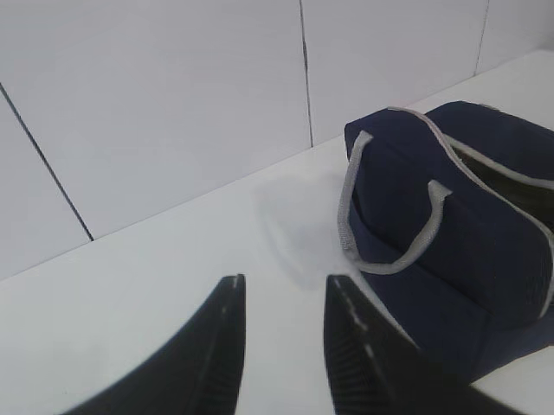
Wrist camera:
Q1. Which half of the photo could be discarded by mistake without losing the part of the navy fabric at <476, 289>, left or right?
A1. left

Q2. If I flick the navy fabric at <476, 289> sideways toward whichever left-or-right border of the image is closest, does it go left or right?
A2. right

